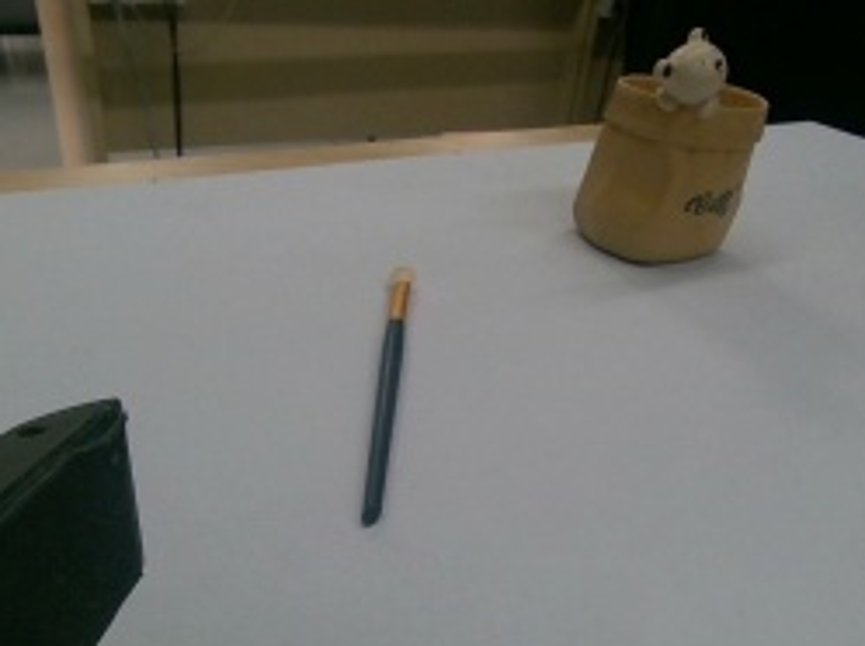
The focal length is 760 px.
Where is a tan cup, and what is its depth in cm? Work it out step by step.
Pixel: (658, 199)
Endpoints: (594, 144), (742, 193)
Size in the image = √((742 - 594)² + (193 - 144)²) = 156 px
Physical size ≈ 7.8 cm
Distance from the camera = focal length × physical size / size in the image = 760 × 7.8 / 156 = 38.0 cm
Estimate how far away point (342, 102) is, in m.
1.65
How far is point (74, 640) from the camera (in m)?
0.08
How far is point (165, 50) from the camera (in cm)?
142.3
